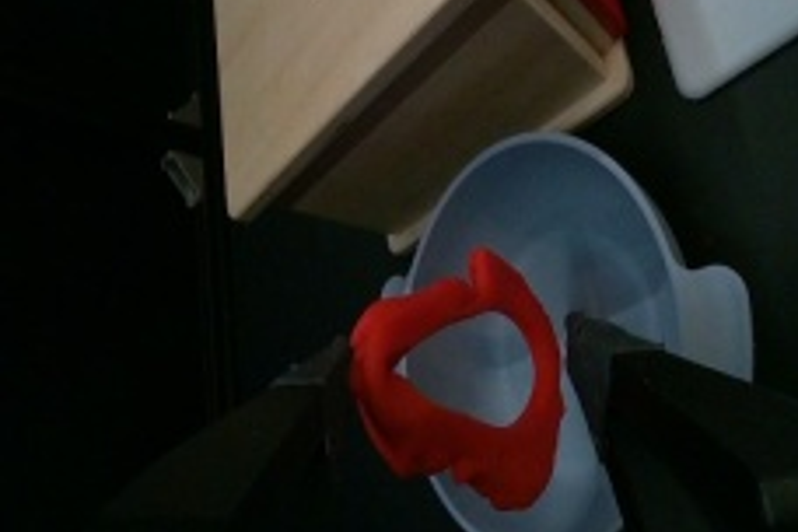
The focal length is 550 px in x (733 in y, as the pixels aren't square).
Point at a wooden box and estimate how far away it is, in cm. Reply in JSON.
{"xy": [379, 19], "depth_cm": 17.9}
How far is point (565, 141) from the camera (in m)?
0.193
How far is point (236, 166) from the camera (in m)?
0.229
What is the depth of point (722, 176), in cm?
20.3
